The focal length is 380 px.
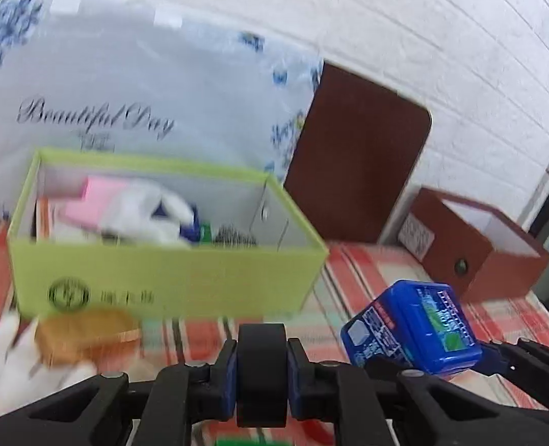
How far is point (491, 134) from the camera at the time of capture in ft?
2.04

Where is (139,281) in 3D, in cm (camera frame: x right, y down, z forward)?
(-10.8, 4.6, 28.9)

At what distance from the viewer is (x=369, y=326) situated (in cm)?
19.7

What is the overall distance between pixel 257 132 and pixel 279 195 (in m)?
0.08

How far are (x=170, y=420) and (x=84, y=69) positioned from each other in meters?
0.36

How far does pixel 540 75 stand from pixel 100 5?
2.495 feet

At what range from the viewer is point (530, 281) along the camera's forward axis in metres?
0.61

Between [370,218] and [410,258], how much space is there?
0.10 metres

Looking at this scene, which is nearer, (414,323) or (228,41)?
(414,323)

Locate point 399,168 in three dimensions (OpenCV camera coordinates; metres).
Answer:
(0.189, -0.084, 0.551)

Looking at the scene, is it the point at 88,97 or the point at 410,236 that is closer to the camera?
the point at 88,97

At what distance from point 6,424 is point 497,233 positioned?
0.85 metres

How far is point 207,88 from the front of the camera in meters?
0.39

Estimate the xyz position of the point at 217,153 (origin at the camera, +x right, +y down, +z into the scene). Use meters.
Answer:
(-0.066, -0.082, 0.435)

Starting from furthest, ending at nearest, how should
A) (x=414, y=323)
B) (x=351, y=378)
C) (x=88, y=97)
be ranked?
1. (x=88, y=97)
2. (x=414, y=323)
3. (x=351, y=378)

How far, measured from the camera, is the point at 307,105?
1.452ft

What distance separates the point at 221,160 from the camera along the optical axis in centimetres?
44.2

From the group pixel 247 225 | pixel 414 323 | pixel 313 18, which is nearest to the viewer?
pixel 414 323

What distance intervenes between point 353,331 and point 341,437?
145 mm

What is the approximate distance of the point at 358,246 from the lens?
1.883 feet

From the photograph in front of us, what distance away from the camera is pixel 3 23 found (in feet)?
0.86

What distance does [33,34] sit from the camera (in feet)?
0.93

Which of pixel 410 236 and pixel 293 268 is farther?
pixel 410 236
